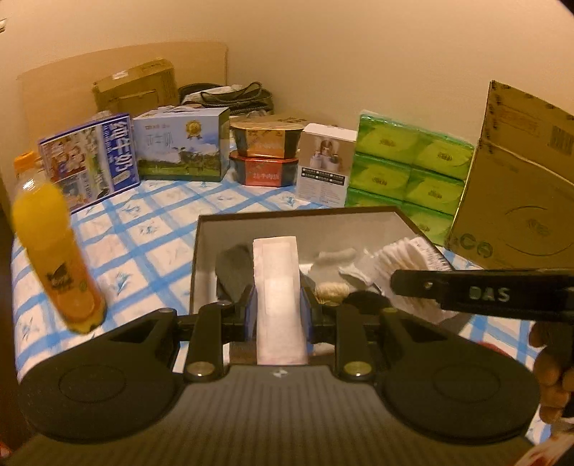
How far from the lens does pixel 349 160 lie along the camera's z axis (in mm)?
594

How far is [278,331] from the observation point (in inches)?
5.30

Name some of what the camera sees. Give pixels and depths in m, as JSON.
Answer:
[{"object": "blue-checked tablecloth", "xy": [150, 229], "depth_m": 0.552}, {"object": "orange juice bottle", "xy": [54, 258], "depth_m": 0.249}]

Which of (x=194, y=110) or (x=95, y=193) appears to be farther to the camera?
(x=194, y=110)

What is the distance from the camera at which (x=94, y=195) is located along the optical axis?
0.623 metres

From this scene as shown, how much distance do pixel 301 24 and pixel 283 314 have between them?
145.2 cm

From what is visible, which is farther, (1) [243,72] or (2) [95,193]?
(1) [243,72]

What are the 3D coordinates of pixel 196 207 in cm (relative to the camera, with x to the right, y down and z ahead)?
(-20.7, -4.9, 63.9)

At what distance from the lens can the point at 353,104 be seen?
1126mm

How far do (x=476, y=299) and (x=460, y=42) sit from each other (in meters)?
1.099

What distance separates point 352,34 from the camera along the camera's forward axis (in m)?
0.951

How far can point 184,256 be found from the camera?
48.5cm

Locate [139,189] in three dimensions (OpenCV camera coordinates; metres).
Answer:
(-0.415, -0.110, 0.709)

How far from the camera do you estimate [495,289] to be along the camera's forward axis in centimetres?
9.0

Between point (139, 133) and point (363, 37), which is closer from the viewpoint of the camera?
point (139, 133)

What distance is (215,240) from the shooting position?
1.366 feet

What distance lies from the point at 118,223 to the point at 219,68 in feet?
4.728

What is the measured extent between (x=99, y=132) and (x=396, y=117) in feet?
3.628
